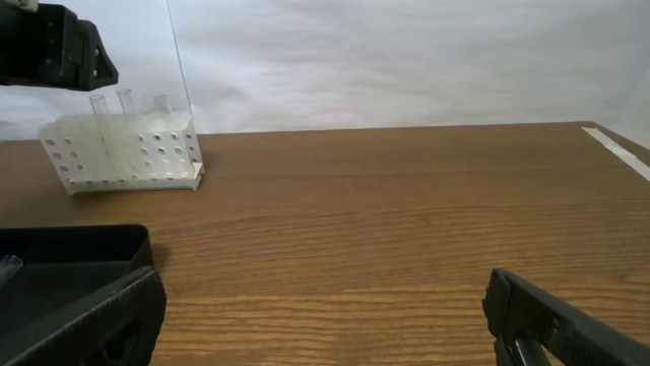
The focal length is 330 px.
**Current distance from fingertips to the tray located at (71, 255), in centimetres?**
34.7

